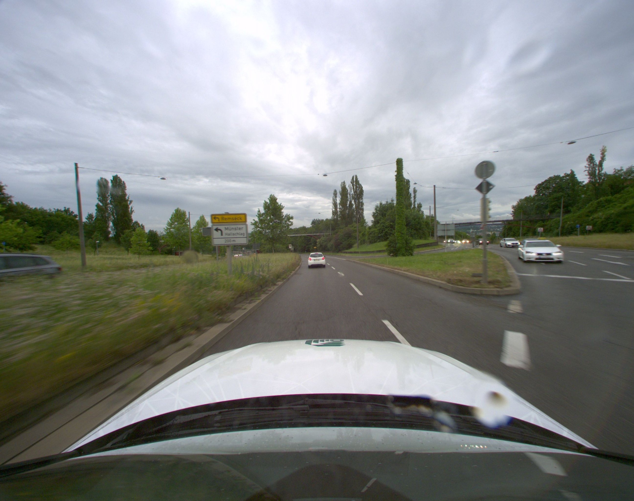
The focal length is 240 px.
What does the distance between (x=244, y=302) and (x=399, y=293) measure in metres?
5.06

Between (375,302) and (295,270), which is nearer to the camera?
(375,302)

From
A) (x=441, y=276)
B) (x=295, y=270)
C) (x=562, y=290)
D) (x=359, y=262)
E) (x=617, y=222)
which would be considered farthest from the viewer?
(x=617, y=222)

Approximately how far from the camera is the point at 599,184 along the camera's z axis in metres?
65.9

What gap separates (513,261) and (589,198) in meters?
85.2

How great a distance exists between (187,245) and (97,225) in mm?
41132

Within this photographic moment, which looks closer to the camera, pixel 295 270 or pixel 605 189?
pixel 295 270

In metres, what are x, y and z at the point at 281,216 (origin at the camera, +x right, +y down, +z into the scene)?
(-6.59, -5.40, 39.54)

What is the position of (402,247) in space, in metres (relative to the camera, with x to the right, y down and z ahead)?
(9.82, -0.13, 28.68)

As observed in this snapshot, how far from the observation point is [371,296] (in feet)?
25.6

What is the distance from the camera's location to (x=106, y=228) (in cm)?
7296

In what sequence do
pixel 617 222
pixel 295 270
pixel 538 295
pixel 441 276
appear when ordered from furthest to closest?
pixel 617 222 > pixel 295 270 > pixel 441 276 > pixel 538 295

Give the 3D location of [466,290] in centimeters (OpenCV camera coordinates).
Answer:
(484, 136, 793)

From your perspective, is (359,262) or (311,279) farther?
(359,262)

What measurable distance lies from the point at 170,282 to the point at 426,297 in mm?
7590

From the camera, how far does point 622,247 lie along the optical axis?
2209 cm

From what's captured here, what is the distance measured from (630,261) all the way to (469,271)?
10.3 metres

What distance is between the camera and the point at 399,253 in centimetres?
2881

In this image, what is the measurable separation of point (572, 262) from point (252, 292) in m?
17.9

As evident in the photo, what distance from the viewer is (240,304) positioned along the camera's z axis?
21.8 feet

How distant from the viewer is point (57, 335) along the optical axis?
243 cm

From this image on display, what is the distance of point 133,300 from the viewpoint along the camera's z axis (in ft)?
14.0

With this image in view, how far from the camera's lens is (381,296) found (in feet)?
25.7
